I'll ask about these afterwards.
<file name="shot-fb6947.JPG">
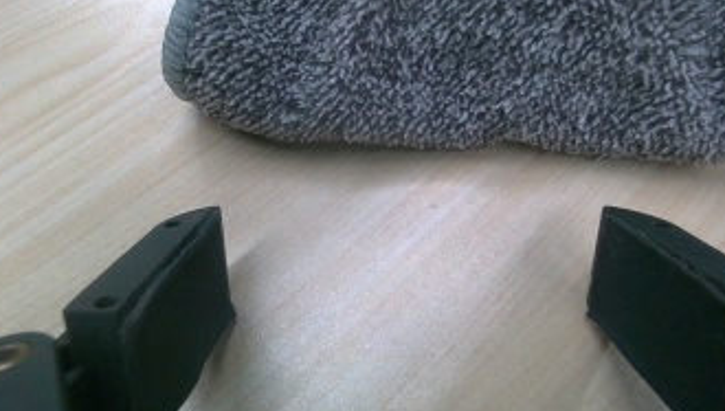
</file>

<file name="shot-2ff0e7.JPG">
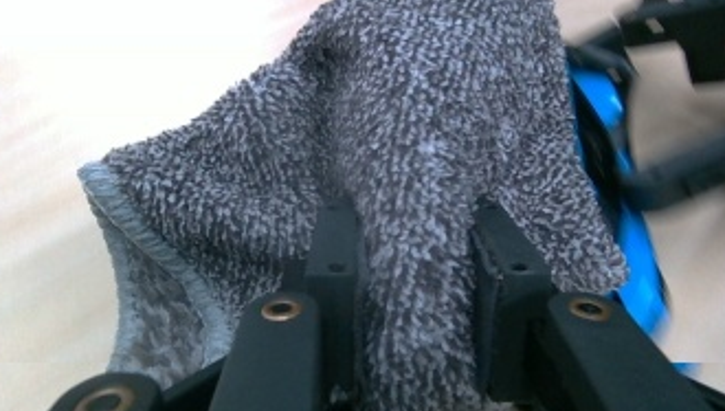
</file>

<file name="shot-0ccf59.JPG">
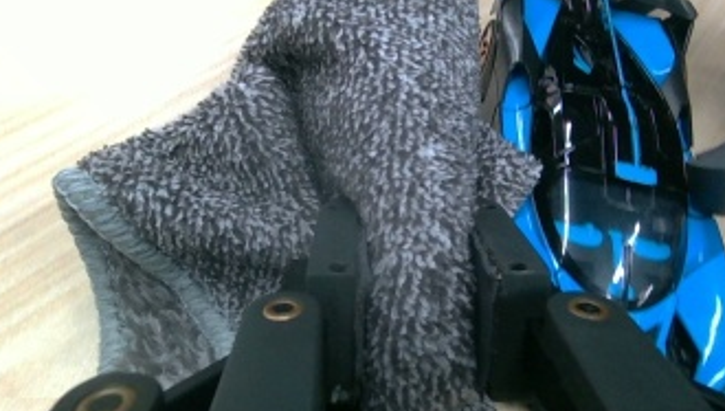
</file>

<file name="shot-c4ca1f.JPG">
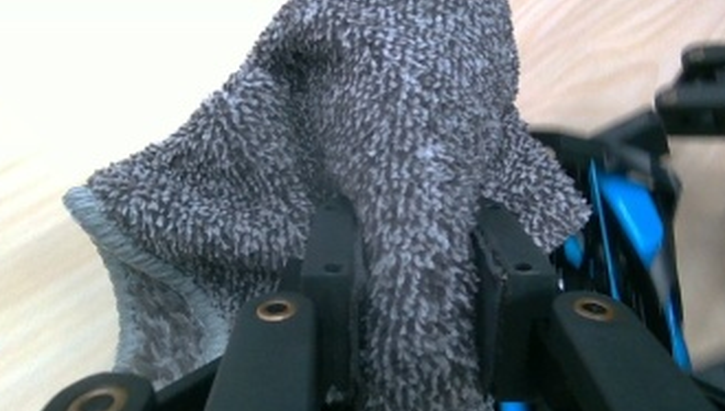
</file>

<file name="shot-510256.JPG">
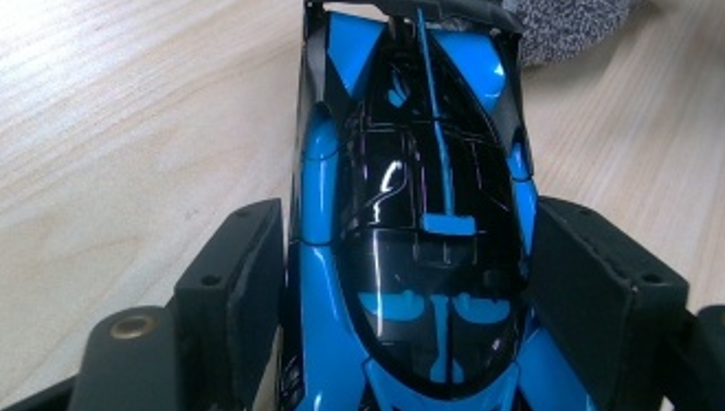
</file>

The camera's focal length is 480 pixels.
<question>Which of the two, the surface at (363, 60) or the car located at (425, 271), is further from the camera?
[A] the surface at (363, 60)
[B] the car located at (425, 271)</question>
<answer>A</answer>
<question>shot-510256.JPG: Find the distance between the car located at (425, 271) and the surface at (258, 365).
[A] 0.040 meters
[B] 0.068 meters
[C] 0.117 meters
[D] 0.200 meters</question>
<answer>A</answer>
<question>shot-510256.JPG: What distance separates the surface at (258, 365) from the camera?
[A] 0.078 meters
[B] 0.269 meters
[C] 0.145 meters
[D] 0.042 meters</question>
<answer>A</answer>
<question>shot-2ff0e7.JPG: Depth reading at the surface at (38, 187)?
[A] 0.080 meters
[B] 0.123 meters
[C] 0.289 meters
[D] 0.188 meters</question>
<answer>D</answer>
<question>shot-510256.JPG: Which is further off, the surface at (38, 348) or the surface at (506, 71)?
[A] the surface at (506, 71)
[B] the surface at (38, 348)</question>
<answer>A</answer>
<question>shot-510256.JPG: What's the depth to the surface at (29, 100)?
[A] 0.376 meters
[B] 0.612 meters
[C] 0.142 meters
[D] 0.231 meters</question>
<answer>C</answer>
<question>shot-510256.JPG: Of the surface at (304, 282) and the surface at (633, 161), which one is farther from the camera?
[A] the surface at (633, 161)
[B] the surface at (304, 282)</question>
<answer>A</answer>
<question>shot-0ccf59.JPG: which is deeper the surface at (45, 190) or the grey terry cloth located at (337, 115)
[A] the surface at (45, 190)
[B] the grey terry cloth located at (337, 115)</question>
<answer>A</answer>
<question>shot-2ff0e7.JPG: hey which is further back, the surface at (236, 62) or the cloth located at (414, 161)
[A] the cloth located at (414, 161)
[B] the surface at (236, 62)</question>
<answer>B</answer>
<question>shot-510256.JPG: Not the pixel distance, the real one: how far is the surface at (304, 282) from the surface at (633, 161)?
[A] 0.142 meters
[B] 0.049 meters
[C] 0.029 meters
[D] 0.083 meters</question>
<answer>A</answer>
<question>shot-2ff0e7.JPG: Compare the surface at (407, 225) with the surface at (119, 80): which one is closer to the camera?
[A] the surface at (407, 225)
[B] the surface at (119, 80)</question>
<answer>A</answer>
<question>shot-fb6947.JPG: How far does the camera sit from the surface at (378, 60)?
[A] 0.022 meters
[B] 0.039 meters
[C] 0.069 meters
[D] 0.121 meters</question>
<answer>D</answer>
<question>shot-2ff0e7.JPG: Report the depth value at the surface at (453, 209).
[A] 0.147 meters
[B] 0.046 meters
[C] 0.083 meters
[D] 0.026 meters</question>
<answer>C</answer>
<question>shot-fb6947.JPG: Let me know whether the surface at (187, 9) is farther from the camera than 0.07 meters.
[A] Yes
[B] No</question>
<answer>A</answer>
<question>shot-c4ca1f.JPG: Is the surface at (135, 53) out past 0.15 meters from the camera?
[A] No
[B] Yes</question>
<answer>B</answer>
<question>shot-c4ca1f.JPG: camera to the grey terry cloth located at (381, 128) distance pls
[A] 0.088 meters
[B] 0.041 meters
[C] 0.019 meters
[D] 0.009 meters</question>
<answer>A</answer>
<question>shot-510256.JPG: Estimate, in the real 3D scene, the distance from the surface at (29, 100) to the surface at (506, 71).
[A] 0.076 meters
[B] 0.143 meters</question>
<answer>B</answer>
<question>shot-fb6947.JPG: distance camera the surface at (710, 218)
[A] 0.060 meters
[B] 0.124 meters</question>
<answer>B</answer>
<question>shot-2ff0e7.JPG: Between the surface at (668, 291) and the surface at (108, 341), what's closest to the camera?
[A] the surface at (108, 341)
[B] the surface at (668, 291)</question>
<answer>A</answer>
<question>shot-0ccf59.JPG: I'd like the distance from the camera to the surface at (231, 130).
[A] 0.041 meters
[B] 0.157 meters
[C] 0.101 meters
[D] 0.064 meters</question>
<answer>C</answer>
